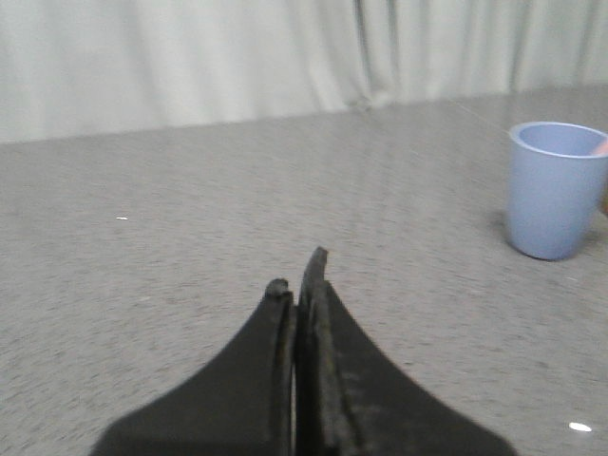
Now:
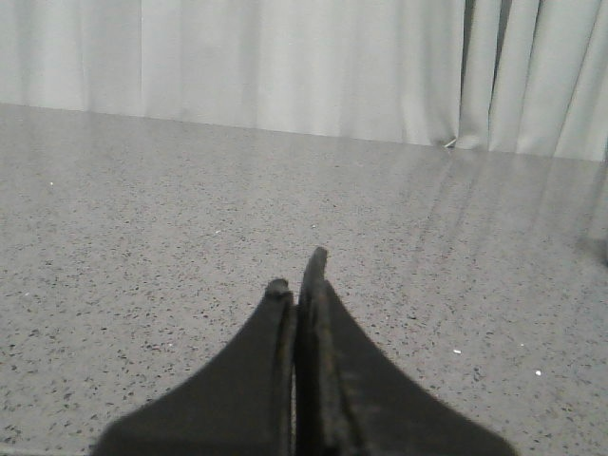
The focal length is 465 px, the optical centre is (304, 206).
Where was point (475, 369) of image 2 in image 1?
hidden
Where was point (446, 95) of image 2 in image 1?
[351, 57]
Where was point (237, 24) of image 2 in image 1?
[117, 23]
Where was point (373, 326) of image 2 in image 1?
hidden
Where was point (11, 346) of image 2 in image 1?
out of view
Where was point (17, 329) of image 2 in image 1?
out of view
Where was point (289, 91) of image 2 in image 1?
[190, 83]
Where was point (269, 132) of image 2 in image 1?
[180, 128]
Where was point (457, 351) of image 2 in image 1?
hidden
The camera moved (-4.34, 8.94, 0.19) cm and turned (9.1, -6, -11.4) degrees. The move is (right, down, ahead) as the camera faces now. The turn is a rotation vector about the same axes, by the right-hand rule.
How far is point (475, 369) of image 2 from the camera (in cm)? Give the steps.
Same point in image 1: hidden, so can't triangulate
Estimated depth ~ 25.7 cm
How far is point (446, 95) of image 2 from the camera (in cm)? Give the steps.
Same point in image 1: (351, 57)
Lens distortion: small
Without the rotation = (351, 57) rotated by (-9.1, 6, 11.4) degrees = (419, 149)
Parallax in y = 149 - 95 = 54 px
Pixels from centre = 149 - 206 = -57 px
Depth = (focal length * move down - pixels from centre * move ahead) / parallax = (465 * 8.94 - (-57) * 0.19) / 54 = (4157.1 - (-10.83)) / 54 = 4167.93 / 54 = 77.2 cm
